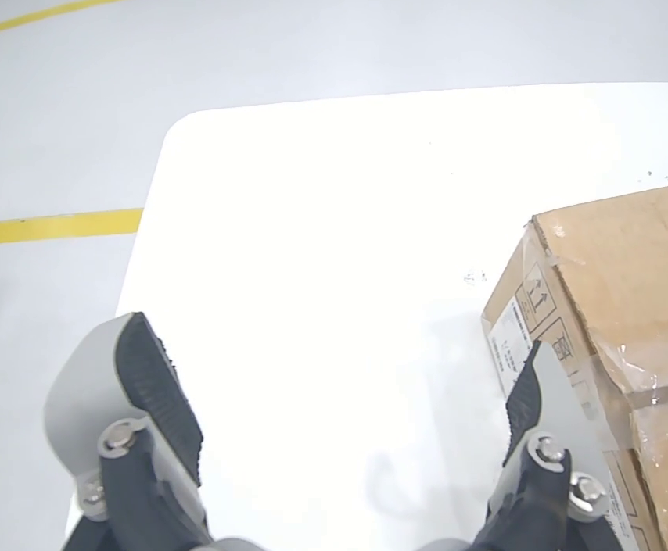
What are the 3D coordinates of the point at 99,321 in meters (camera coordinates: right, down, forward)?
(-0.740, 0.143, 1.171)

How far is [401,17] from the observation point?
5.324 ft

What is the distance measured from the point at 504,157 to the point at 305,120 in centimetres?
26.3

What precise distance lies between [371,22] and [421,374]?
5.599ft

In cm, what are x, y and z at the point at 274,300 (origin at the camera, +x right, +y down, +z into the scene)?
(-6.5, 2.8, 41.5)

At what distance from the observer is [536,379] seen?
102 mm

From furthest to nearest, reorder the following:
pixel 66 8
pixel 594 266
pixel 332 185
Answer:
1. pixel 66 8
2. pixel 332 185
3. pixel 594 266

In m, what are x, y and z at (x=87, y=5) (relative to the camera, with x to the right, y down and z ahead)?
(-1.262, -1.390, 2.012)

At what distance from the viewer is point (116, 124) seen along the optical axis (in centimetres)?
155.9

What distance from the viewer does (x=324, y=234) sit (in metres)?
0.445

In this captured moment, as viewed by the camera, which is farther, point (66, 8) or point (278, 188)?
point (66, 8)

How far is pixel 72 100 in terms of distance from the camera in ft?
5.482

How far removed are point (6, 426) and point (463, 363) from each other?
1359mm

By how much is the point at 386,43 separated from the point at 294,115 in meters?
1.258

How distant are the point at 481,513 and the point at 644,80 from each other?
66.38 inches

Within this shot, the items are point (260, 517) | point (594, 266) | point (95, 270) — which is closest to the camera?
point (594, 266)

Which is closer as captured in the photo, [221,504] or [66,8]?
[221,504]

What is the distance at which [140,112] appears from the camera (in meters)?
1.569

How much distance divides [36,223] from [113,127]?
477 millimetres

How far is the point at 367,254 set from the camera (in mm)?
425

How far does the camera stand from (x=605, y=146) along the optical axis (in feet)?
1.453

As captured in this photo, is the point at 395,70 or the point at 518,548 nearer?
the point at 518,548

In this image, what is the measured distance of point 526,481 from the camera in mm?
70
